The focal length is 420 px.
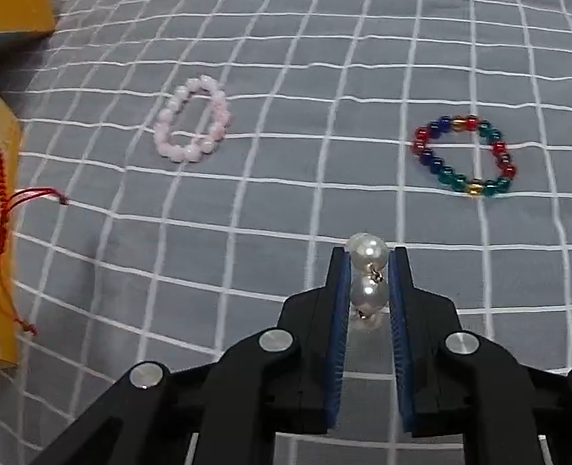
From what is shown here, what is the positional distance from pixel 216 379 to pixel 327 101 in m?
0.25

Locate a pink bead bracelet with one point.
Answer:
(193, 118)

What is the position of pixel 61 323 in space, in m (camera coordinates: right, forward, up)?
(-0.159, 0.259, -0.068)

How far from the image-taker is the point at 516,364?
0.214 feet

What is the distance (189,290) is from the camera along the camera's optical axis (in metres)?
0.25

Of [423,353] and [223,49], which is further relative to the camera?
[223,49]

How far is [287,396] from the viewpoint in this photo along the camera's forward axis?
7.2 centimetres

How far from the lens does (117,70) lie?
355mm

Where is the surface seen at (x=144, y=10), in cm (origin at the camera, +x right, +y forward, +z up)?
(-17.0, 40.1, 23.5)

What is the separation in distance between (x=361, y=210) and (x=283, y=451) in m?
0.15

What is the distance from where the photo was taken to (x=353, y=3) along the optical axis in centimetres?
34.0

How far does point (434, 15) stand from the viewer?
0.32m

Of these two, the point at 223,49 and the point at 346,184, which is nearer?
the point at 346,184

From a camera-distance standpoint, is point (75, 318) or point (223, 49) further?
point (223, 49)

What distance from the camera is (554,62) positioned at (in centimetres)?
26.4

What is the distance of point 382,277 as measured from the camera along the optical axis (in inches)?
4.81

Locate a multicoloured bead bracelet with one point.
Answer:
[464,157]

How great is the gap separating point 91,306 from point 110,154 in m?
0.12

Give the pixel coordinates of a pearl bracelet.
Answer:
[367,283]

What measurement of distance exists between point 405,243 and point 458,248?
0.03 metres
